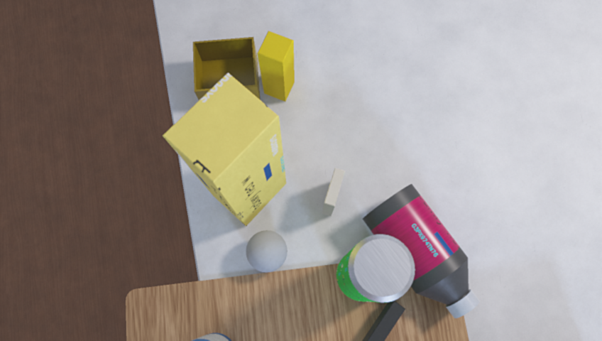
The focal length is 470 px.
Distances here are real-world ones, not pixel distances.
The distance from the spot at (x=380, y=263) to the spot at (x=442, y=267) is 10.0 cm.
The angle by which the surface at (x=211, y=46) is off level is 90 degrees.
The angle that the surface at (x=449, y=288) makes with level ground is 40 degrees.
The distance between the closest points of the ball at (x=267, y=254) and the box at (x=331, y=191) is 5.1 cm.
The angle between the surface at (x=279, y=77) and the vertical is 0 degrees.
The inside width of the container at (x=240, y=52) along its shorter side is 5.7 cm.
